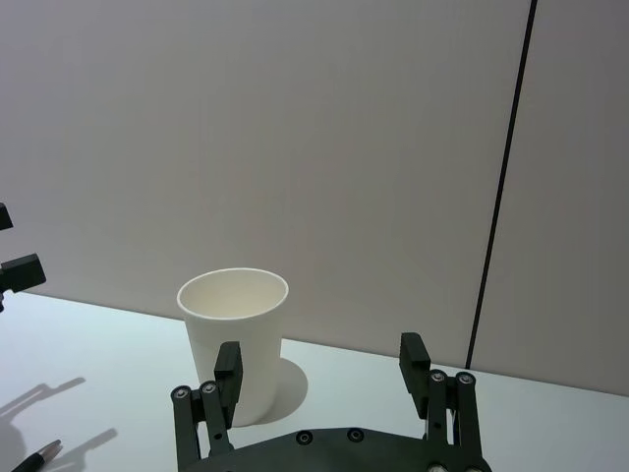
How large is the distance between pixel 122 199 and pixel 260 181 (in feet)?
0.58

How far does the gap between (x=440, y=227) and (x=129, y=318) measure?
0.38 m

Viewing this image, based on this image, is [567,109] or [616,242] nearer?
[567,109]

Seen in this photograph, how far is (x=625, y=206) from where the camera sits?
307mm

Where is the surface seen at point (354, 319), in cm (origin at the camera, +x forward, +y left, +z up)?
(41.7, -4.5, -8.9)

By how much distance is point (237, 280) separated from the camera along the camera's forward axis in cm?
35.6

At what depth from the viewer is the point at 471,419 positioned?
0.401 feet

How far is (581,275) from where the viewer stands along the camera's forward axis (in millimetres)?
337

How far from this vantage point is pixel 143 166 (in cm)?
41.9

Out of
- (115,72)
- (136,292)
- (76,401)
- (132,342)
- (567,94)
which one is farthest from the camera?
(136,292)

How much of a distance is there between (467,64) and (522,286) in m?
0.20

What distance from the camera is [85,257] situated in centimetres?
49.0

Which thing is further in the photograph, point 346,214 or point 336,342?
point 336,342

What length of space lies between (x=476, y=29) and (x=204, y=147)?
0.862ft

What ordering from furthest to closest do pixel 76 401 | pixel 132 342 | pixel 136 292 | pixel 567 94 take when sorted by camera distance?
pixel 136 292 > pixel 132 342 > pixel 76 401 > pixel 567 94

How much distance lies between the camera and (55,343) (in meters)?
0.43

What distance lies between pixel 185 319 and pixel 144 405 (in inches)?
4.82

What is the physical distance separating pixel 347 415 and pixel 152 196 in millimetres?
305

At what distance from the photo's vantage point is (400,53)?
12.33 inches

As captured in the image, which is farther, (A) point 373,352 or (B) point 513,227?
(A) point 373,352

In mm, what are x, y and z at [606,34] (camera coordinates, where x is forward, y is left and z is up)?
(271, -208, 143)

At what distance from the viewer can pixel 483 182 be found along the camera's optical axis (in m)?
0.33

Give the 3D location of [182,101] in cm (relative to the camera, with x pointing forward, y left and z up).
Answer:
(38.0, 12.8, 13.3)
